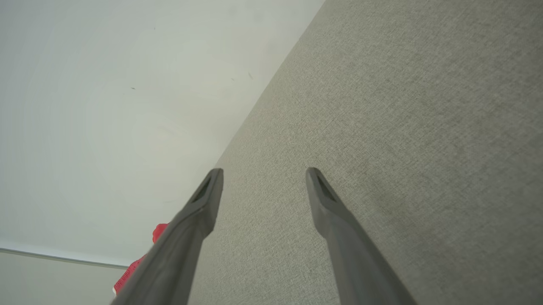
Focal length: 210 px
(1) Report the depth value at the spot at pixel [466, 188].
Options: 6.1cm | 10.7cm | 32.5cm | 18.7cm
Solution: 10.7cm
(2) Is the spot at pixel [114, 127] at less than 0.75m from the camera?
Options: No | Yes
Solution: Yes
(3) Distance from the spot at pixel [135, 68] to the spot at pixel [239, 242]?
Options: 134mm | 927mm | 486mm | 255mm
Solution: 486mm
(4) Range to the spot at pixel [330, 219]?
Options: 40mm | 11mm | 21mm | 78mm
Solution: 78mm
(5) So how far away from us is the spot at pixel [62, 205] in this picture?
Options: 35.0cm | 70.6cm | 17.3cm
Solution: 70.6cm
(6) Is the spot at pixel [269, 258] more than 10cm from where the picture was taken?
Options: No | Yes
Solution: Yes
